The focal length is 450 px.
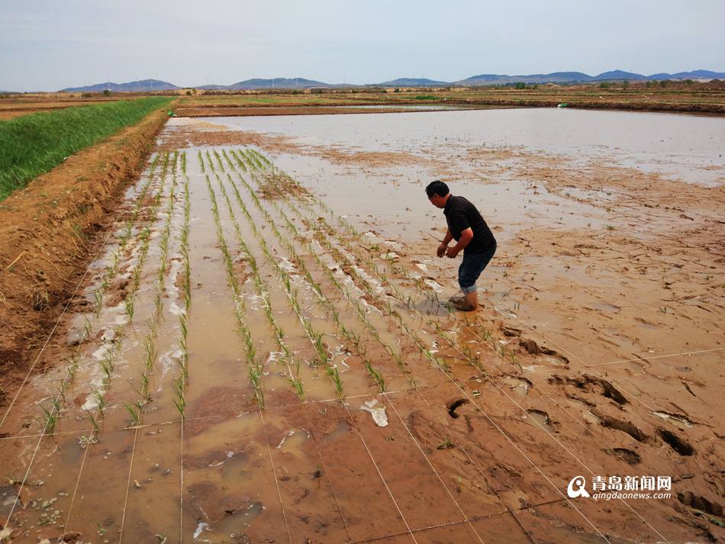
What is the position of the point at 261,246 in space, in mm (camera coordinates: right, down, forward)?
(-1593, -409, 7027)

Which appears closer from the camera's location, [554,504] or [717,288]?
[554,504]

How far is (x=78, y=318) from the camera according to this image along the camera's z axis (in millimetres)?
4766

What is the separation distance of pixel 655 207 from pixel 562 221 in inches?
93.6

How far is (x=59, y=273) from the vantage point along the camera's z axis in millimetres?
5637

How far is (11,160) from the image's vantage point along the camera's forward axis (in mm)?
11227

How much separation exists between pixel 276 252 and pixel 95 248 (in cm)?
285

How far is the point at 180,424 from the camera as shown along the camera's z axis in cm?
319

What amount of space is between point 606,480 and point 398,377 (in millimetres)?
1621

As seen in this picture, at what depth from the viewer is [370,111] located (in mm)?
37438

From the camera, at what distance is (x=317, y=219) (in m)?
8.47

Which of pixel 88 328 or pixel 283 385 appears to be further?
pixel 88 328

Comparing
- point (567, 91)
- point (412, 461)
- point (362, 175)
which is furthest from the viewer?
point (567, 91)

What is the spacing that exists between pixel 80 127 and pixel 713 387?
21107mm

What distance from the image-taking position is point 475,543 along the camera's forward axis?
2312mm

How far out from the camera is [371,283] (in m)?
5.67

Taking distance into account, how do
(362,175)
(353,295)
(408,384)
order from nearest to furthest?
(408,384)
(353,295)
(362,175)

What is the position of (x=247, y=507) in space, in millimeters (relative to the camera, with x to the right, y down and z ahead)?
(-653, 1341, 2537)

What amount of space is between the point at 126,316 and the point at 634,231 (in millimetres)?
7647

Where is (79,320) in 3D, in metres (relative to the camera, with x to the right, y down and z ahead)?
(-2.99, 0.52, 4.71)

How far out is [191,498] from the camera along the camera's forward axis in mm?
2588

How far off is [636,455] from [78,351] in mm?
4586

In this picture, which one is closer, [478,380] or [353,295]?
[478,380]
